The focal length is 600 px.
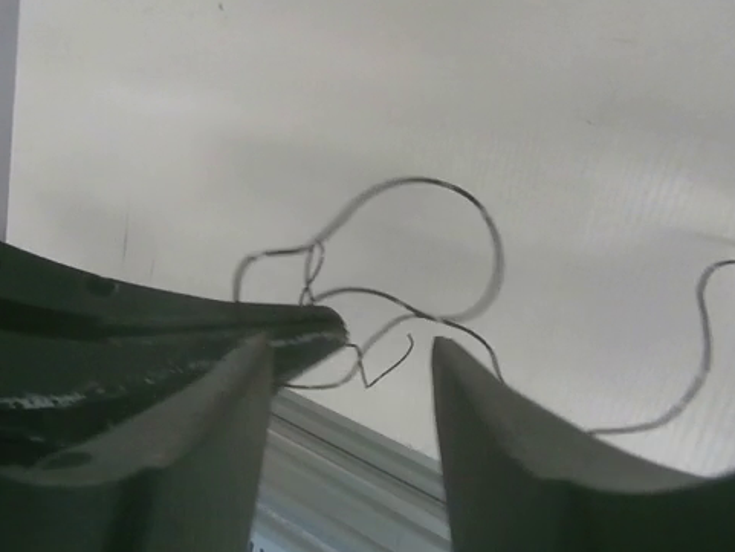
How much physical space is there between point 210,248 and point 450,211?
208 mm

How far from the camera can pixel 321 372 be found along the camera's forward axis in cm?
43.7

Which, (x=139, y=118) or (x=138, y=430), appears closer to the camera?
(x=138, y=430)

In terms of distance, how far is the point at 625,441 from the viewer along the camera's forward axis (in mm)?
332

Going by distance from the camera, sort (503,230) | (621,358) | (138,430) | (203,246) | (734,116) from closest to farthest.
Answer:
(138,430), (734,116), (621,358), (503,230), (203,246)

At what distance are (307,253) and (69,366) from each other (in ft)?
0.91

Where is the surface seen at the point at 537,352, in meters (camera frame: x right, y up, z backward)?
(0.100, -0.044, -0.354)

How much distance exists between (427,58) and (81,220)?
1.221ft

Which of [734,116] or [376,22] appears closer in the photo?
[734,116]

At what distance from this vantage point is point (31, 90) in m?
0.59

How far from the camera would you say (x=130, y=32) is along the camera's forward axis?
1.681ft

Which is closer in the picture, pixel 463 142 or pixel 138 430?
pixel 138 430

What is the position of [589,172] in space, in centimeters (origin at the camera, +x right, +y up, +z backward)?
(12.3, 5.8, -33.2)

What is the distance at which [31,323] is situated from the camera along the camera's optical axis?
15.7 cm

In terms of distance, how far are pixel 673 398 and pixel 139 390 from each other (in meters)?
0.27

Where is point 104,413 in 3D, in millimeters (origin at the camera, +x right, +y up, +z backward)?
(-76, -40, -171)

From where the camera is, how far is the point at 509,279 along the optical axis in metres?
0.36

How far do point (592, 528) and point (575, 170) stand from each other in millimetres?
313

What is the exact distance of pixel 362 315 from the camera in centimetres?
41.5

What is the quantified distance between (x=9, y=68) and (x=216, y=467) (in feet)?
2.35

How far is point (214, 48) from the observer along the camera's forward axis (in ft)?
1.53

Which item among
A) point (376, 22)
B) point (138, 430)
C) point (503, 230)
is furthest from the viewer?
point (376, 22)

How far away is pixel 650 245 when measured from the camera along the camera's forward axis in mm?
318
